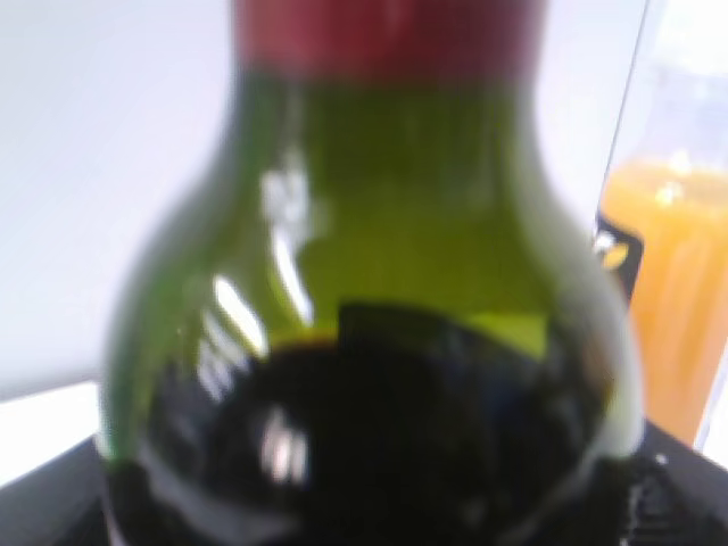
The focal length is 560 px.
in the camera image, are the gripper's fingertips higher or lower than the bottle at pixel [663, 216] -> Lower
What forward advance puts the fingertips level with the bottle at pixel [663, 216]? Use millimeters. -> About 59mm
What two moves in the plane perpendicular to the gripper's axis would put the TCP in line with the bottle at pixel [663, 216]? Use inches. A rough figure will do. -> 3in right / 1in up
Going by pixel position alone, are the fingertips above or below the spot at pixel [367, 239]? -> Below
